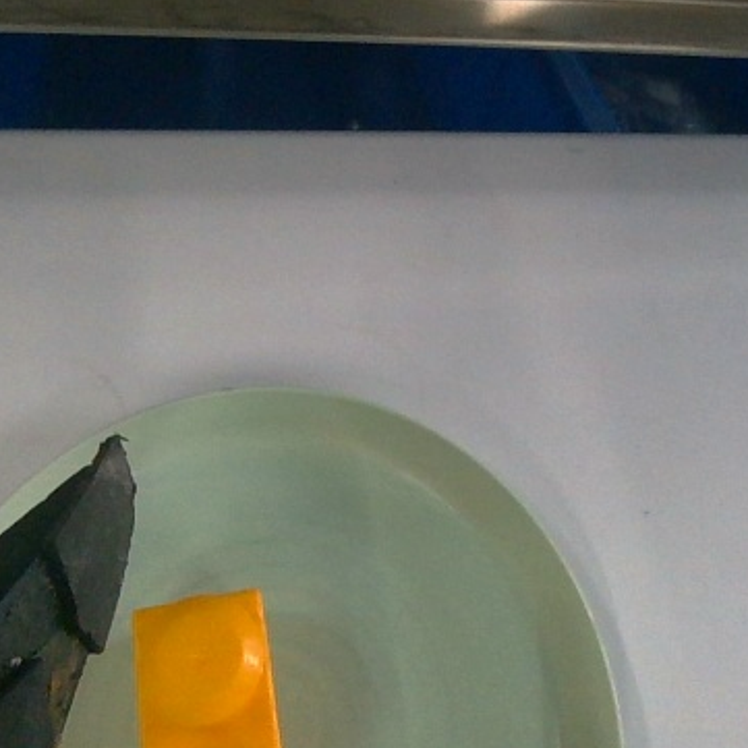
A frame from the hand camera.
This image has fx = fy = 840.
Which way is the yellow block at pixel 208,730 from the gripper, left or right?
left
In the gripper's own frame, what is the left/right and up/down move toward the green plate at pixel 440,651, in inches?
right 0.2 in, down 5.3 in
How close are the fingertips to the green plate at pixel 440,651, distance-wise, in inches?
6.1 in
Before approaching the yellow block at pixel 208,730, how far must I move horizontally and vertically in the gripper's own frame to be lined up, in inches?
left 1.8 in, down 3.3 in
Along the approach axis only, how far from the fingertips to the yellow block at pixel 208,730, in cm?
2.4 cm
